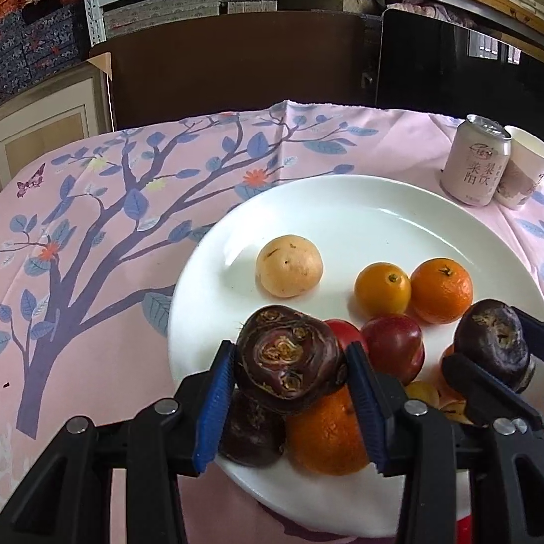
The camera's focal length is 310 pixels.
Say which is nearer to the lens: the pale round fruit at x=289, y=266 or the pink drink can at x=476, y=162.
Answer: the pale round fruit
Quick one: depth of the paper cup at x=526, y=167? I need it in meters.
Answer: approximately 0.244 meters
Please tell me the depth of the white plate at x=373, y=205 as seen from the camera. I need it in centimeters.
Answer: approximately 25.2 centimeters
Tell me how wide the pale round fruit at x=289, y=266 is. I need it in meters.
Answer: approximately 0.043 meters
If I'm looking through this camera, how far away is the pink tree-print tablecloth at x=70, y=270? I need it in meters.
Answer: approximately 0.224 meters
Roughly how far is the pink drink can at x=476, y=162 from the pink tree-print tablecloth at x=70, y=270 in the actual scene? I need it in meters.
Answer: approximately 0.401 meters
